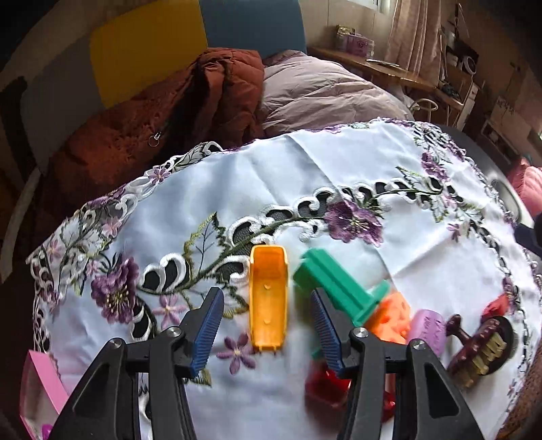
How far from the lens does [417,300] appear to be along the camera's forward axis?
141 millimetres

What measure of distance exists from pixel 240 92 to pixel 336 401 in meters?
0.483

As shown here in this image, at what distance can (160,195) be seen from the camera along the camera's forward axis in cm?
20.2

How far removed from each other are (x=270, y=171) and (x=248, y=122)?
228mm

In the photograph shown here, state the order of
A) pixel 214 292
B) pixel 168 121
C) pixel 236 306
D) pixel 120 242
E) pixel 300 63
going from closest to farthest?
1. pixel 214 292
2. pixel 236 306
3. pixel 120 242
4. pixel 168 121
5. pixel 300 63

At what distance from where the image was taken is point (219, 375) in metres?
0.116

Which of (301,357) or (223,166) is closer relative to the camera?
(301,357)

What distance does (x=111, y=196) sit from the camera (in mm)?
191

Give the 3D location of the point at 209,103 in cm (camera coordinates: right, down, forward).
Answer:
(-11.2, -26.3, 33.8)

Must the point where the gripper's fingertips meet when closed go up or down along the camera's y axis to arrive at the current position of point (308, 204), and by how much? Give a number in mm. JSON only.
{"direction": "up", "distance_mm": 64}

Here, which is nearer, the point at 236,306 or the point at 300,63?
the point at 236,306

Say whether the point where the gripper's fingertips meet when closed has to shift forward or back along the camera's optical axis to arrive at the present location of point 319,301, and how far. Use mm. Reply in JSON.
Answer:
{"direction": "back", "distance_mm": 36}

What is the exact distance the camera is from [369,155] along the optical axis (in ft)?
0.775

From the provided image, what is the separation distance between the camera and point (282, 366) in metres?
0.121

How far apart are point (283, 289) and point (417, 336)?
0.110m

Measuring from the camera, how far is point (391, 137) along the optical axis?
264mm

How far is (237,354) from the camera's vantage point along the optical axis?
4.91 inches

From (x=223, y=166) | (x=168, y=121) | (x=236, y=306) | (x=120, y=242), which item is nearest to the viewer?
(x=236, y=306)

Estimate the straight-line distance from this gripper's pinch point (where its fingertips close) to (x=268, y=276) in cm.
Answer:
2.0

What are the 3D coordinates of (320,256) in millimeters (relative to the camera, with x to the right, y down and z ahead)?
(35, 12, 131)

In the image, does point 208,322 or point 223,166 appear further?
point 223,166

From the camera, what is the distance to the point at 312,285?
0.130 m

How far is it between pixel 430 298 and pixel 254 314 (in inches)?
6.25

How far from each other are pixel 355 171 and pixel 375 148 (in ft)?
0.242

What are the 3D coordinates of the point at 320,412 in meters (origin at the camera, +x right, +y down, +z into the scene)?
(0.038, 0.121, 0.101)

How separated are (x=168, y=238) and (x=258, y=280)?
0.091m

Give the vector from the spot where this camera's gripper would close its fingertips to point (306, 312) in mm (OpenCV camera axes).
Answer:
(29, 19, 10)
